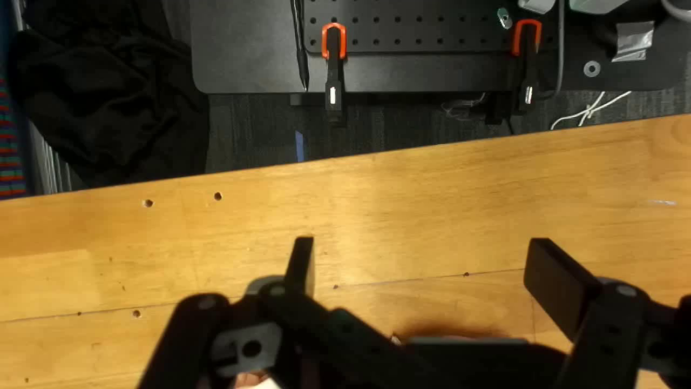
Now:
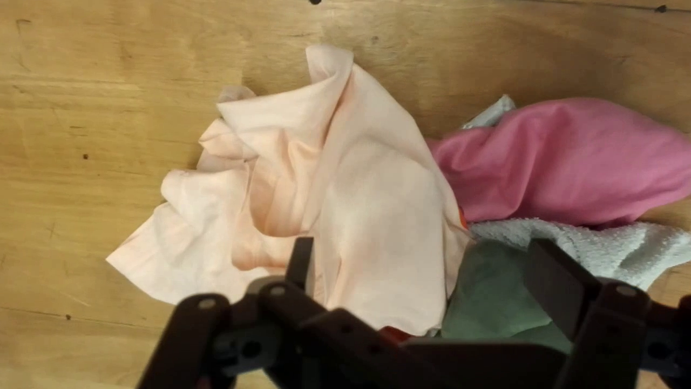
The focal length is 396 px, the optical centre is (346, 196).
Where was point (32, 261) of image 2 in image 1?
out of view
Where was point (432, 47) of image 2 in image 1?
hidden
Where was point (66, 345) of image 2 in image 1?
out of view
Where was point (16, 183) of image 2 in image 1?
out of view
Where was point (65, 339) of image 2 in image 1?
out of view
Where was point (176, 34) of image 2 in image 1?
hidden
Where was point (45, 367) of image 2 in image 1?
out of view
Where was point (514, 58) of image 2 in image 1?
[394, 312]
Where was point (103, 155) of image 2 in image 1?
out of view
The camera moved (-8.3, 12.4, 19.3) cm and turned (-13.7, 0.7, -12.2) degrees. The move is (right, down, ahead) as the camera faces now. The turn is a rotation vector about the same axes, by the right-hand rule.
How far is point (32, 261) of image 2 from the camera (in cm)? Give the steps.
In image 1: out of view, so can't triangulate
Depth by eye ≈ 36.8 cm
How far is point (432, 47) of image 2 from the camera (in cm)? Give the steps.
In image 1: hidden, so can't triangulate
Depth by eye ≈ 27.2 cm
